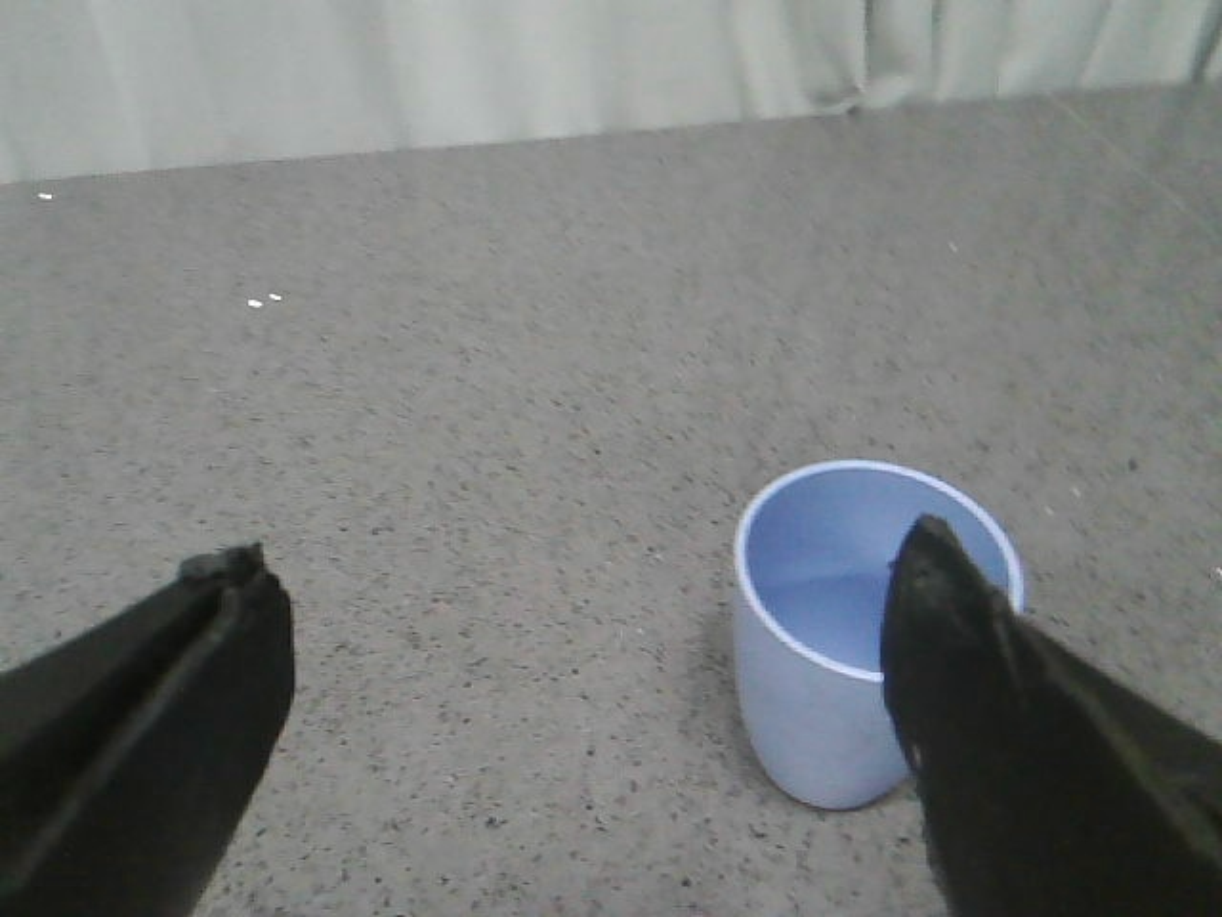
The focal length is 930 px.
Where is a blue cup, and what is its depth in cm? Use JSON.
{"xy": [821, 533], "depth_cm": 31.4}
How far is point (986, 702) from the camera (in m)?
0.086
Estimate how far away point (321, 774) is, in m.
0.336
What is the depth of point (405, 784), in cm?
33.2
